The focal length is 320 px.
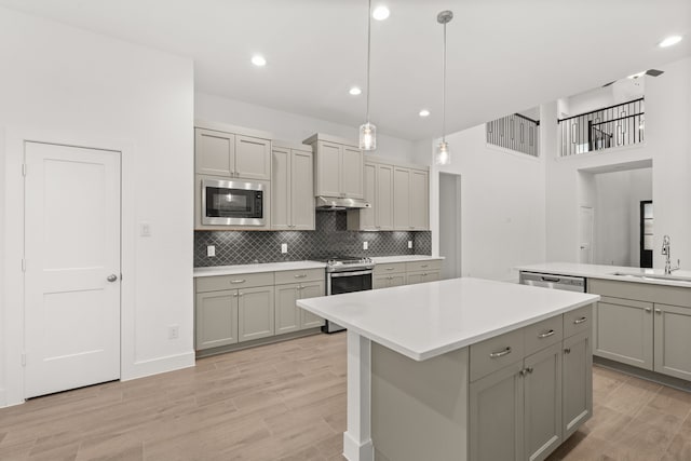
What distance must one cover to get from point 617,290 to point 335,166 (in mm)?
3307

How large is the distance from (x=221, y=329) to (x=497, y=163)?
6.60 m

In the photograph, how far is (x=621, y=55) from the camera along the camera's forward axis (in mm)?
2996

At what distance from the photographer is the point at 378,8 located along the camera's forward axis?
7.90ft

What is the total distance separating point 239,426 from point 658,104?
792cm

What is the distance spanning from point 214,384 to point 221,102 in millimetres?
3220

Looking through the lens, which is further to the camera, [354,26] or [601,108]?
[601,108]

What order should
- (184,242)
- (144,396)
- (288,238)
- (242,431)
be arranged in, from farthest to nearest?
(288,238) > (184,242) > (144,396) > (242,431)

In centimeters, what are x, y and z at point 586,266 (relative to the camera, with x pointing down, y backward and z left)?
(40, -360, -268)

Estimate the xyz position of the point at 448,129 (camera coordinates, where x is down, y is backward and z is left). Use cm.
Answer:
(-164, -522, -166)

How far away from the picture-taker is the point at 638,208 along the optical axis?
29.0ft

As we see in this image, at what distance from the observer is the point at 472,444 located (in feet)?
4.35

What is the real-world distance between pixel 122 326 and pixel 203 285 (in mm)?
742

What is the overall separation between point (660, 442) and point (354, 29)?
357cm

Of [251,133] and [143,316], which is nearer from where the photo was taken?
[143,316]

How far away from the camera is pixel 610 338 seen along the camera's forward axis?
2.96m

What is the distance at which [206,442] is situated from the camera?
2.01 m

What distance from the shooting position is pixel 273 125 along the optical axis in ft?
14.6

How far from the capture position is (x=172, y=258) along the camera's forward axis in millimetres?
3080

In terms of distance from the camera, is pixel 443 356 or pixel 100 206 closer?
pixel 443 356

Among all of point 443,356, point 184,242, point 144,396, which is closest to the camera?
point 443,356

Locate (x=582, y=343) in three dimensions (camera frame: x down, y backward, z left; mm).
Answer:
(704, -2012, -1472)

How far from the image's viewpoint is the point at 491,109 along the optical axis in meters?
4.38
